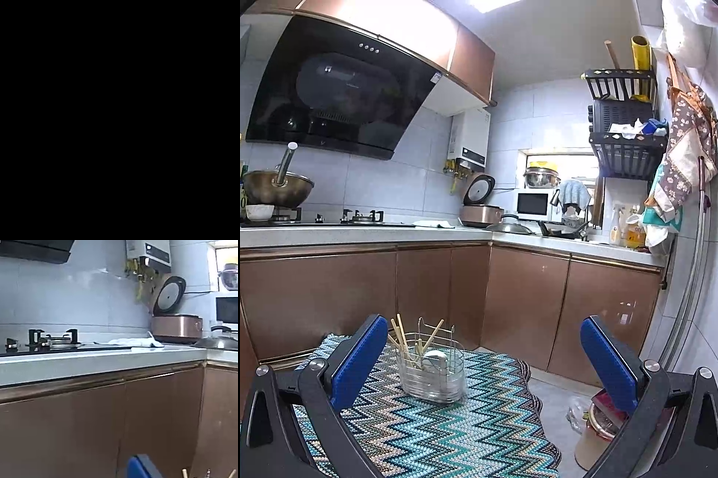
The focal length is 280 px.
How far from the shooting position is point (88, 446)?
2.220 feet

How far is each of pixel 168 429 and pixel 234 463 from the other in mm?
420

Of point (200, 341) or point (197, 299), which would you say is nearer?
point (200, 341)

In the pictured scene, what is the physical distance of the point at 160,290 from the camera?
1.652 metres

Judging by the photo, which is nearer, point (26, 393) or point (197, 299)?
point (26, 393)

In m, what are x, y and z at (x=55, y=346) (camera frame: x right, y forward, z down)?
(-0.200, 0.871, -0.040)

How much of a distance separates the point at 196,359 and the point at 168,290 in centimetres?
72.0

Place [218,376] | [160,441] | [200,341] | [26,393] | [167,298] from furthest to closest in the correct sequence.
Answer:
[167,298]
[200,341]
[218,376]
[160,441]
[26,393]

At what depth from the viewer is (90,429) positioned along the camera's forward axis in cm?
67.3

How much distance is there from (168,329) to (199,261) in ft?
1.839

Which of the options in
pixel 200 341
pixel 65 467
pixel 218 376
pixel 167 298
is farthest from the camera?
pixel 167 298

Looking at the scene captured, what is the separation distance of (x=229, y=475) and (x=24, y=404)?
3.416 feet

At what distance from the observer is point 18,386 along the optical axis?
1.653 ft

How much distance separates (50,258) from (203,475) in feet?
3.998

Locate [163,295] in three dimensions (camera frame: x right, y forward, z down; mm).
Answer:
(295, 1706, -390)

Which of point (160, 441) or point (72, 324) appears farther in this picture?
point (72, 324)

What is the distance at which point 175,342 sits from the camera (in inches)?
63.50

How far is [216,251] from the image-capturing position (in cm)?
175.1

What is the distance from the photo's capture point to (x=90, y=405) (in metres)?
0.665

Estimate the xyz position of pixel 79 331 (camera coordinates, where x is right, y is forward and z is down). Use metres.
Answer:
(-0.195, 1.363, -0.133)

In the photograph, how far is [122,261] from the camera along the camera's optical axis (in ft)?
5.256

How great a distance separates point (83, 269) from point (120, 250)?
0.348 meters

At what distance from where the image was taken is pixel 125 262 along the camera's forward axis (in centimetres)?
161.9
